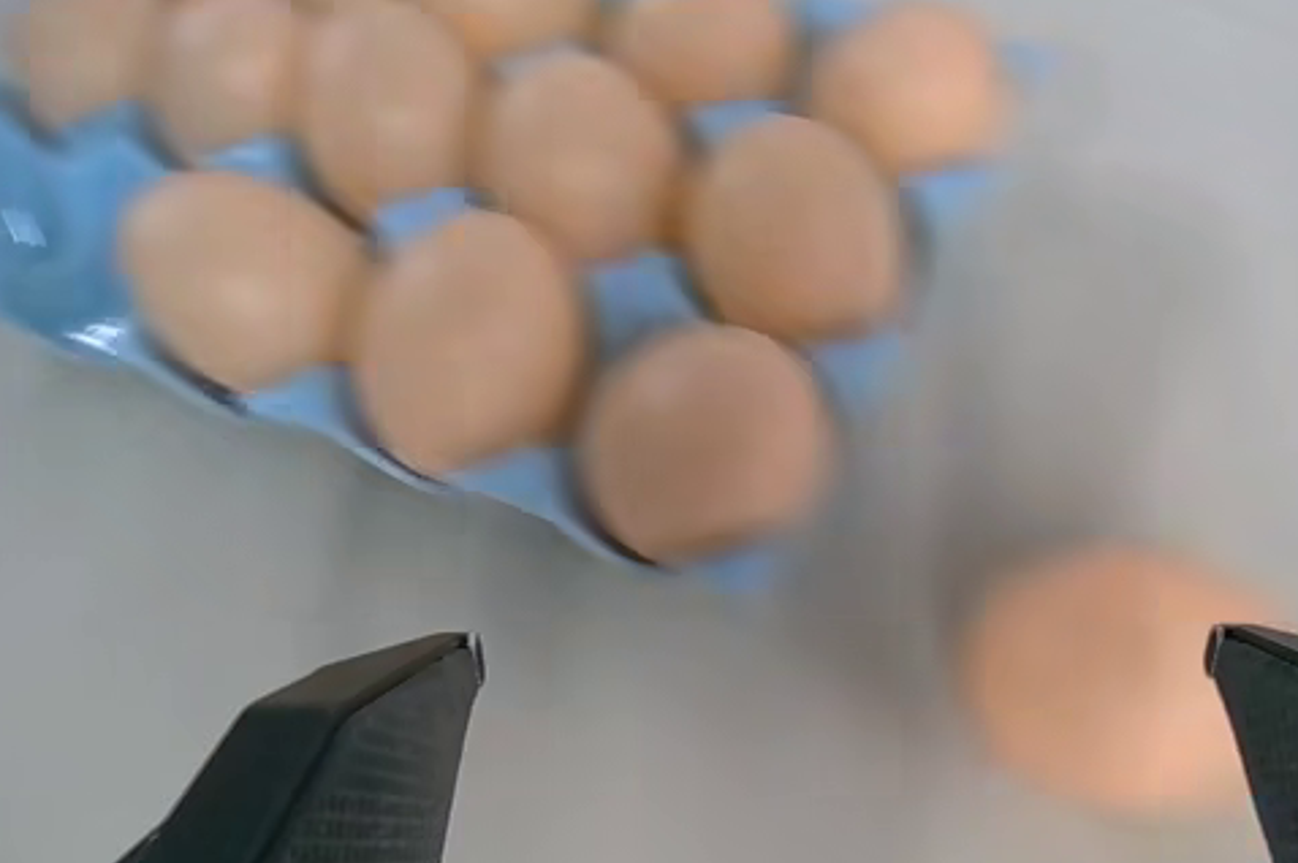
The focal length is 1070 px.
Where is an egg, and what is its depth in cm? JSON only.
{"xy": [471, 321], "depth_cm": 17.8}
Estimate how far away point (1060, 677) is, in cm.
15.4
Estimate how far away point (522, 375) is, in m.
0.18
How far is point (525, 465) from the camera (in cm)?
18.2
